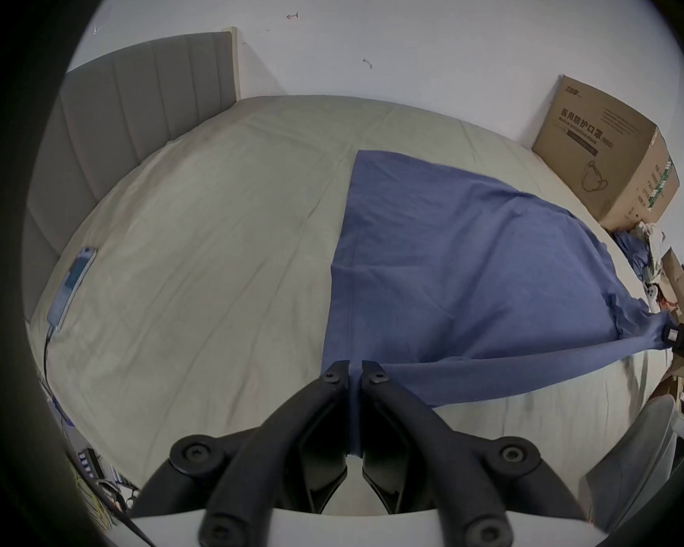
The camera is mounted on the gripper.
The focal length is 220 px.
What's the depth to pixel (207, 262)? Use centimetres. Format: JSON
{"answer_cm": 21.3}
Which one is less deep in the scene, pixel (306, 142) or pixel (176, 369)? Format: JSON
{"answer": "pixel (176, 369)"}
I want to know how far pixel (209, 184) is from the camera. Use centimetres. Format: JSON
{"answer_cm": 30.1}
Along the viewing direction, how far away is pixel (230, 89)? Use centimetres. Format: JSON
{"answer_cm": 66.3}
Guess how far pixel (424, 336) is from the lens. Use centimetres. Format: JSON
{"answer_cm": 17.3}
